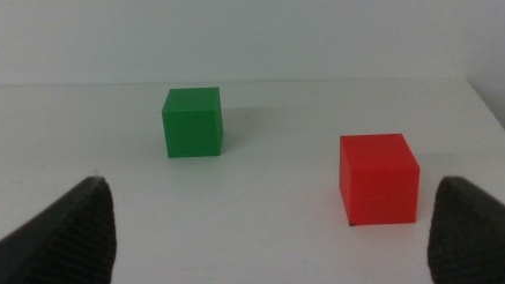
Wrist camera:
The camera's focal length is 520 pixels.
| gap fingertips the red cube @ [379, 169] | 27.4 centimeters |
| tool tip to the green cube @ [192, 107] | 37.0 centimeters |
